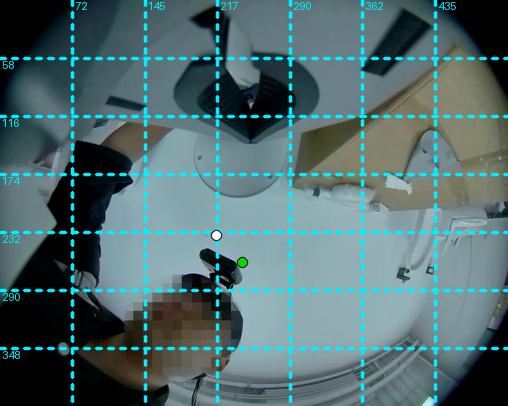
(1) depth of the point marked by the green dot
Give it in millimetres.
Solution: 582 millimetres from the camera.
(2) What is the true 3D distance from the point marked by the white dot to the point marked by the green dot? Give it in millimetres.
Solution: I'd say 193 millimetres.
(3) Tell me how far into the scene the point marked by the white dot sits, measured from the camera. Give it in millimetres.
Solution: Close to 593 millimetres.
